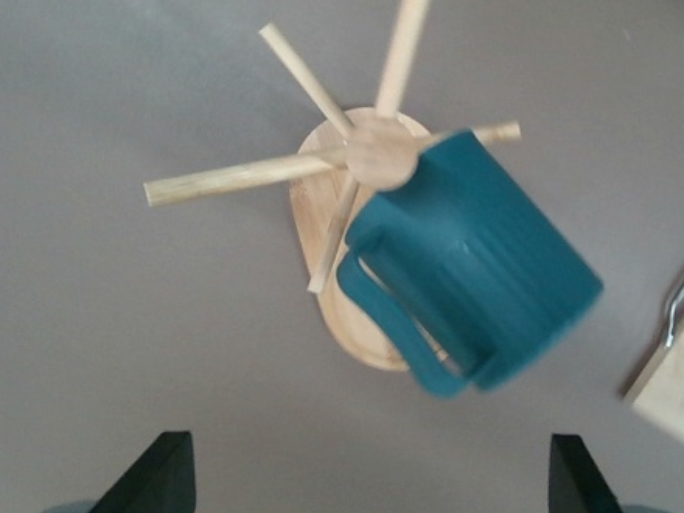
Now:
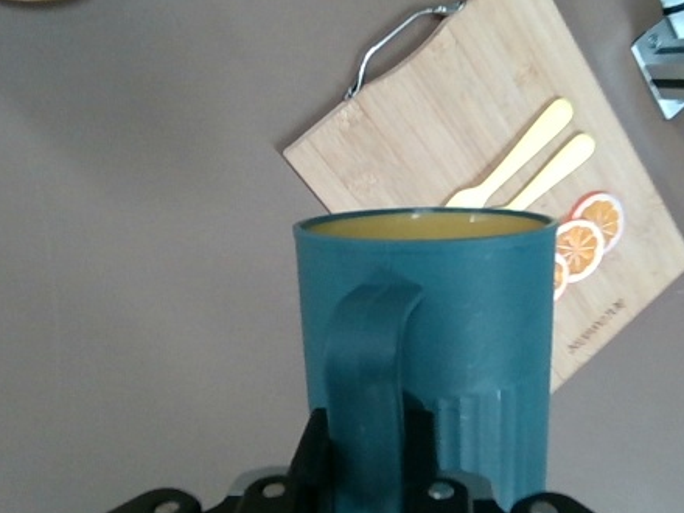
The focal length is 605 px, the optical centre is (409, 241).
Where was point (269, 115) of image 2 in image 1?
[607, 376]
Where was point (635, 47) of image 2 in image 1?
out of view
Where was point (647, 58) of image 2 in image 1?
out of view
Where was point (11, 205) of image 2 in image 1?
[448, 500]
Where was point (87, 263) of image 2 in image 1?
out of view
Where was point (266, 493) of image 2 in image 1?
on the gripper
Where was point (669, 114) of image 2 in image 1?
out of view
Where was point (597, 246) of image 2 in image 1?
out of view
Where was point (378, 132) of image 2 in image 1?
out of view
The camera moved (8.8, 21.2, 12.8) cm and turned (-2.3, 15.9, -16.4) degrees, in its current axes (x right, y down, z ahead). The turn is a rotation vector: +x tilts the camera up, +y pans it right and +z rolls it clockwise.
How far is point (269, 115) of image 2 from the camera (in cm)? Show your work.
Same point in image 1: (607, 376)
Lens distortion: small
Corrected for the turn = (607, 376) rotated by (2.3, -15.9, 16.4) degrees = (394, 371)
Disparity in y = 371 − 115 = 256 px
Pixels from centre = 371 − 241 = 130 px
Depth = (focal length × move down − pixels from centre × move ahead) / disparity = (605 × 21.2 − 130 × 12.8) / 256 = (12826 − 1664) / 256 = 11162 / 256 = 43.6 cm
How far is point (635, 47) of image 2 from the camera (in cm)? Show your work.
Same point in image 1: out of view, so can't triangulate
Depth by eye ≈ 51.3 cm
